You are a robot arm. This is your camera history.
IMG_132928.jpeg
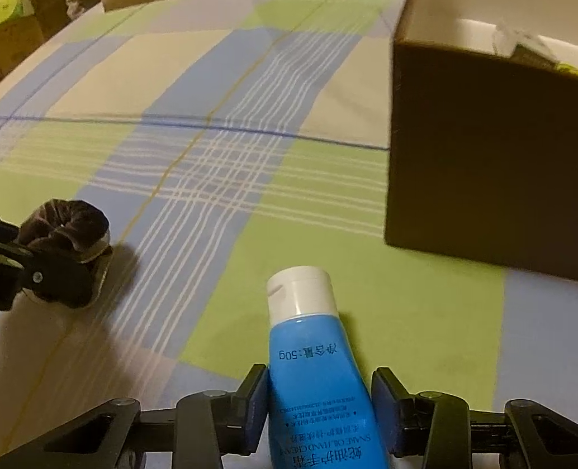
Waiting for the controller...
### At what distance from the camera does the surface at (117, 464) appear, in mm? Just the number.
63

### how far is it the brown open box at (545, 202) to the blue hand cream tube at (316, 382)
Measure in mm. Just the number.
126

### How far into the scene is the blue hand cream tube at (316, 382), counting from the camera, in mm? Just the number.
127

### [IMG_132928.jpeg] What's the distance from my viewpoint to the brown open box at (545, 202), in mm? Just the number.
160

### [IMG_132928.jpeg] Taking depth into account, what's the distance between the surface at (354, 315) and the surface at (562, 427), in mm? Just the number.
133

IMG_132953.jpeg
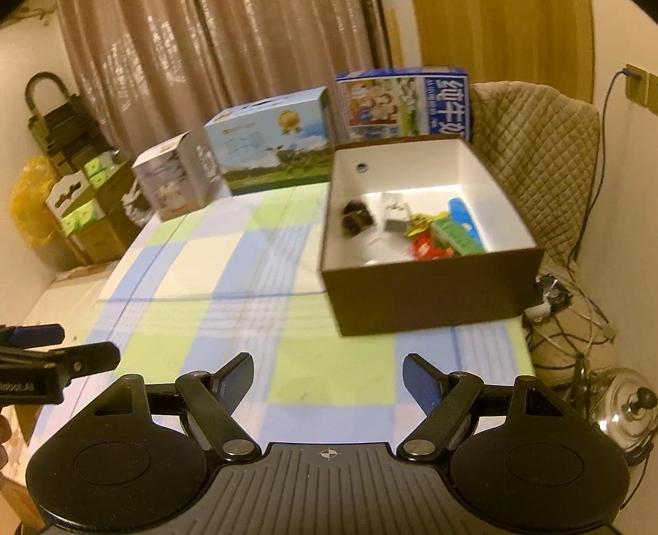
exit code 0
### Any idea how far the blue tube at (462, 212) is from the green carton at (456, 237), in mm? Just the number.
123

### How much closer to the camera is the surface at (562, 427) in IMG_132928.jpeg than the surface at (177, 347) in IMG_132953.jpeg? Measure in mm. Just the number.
363

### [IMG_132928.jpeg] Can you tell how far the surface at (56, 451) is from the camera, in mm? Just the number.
66

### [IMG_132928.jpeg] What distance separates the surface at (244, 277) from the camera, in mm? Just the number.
220

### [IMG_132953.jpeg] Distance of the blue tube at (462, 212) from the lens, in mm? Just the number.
481

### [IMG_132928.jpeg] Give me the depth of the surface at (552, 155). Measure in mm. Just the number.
140

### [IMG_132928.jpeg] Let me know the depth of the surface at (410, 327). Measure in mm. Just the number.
189

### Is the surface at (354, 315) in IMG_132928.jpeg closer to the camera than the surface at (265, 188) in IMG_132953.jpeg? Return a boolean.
True

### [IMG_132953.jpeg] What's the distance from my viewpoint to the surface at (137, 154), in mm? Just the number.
1583

